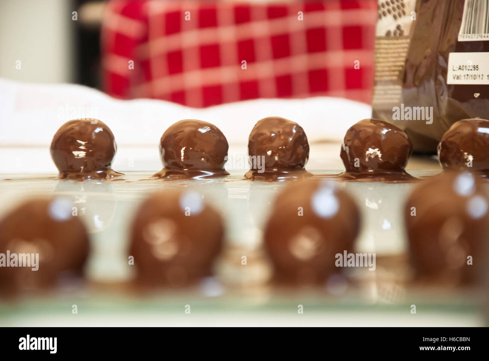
### check: width of the chocolate truffle at pixel (x=309, y=230) < 20 mm?
no

### From this vantage point, how far off is the chocolate truffle at pixel (x=309, y=230)? Use millimeters.
235 mm

